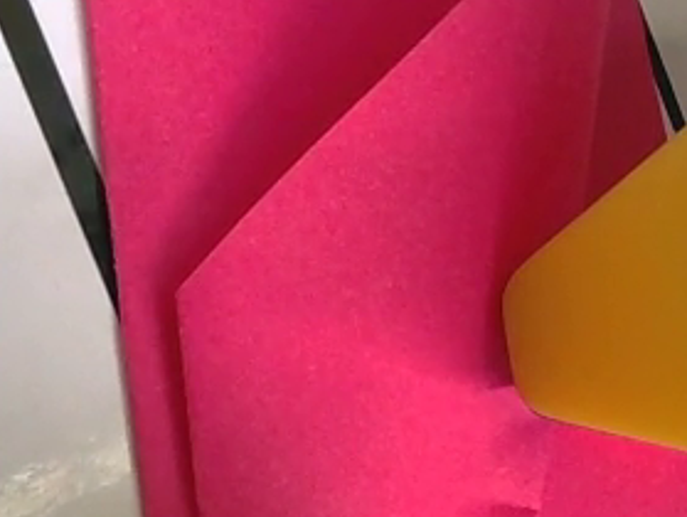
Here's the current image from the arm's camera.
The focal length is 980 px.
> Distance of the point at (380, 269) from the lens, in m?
Somewhere near 0.107 meters.
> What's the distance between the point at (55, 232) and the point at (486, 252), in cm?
It's about 5.0 centimeters.
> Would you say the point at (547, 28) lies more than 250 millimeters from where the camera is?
nope
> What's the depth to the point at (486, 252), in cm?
Close to 11.6 centimeters.
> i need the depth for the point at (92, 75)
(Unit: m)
Maybe 0.098 meters.
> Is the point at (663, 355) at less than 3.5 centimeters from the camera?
nope
